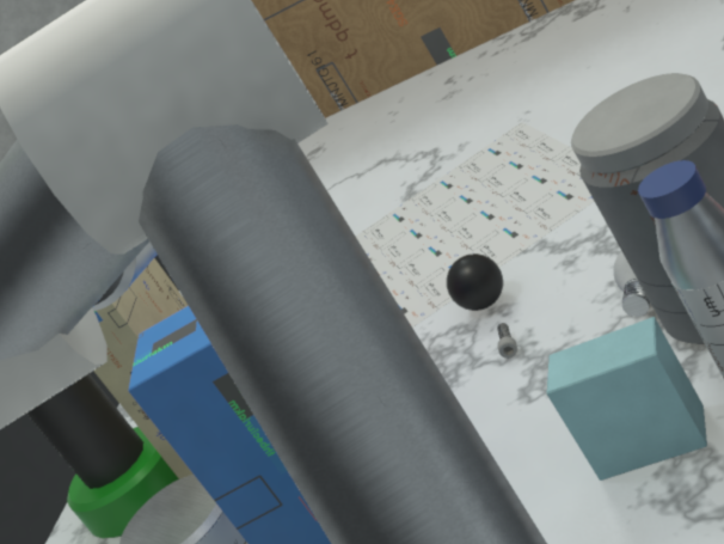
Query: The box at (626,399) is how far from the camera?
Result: 66.3 cm
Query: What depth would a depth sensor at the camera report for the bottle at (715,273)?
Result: 63.7 cm
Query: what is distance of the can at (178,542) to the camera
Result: 80.6 cm
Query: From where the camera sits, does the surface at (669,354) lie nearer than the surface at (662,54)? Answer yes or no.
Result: yes
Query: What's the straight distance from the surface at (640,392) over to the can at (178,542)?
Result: 31.1 cm
